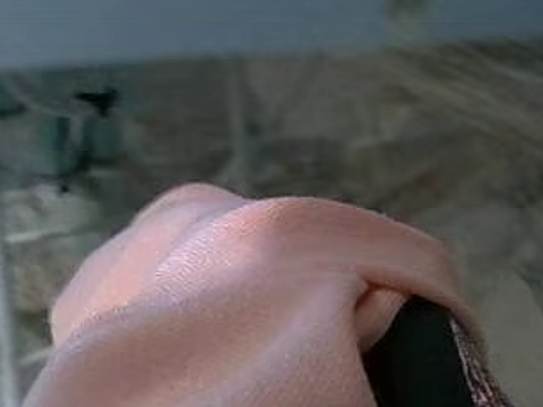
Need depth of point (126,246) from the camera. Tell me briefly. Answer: 11.0 centimeters or so.
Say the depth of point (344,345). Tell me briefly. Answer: Its depth is about 6.6 centimeters.
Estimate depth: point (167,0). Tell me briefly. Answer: 33.2 centimeters from the camera.
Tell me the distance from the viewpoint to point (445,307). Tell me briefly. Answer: Estimated at 7.8 centimeters.
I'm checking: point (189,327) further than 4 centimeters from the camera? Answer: yes
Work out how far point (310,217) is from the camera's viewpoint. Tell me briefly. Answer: The camera is 8.6 centimeters from point (310,217).
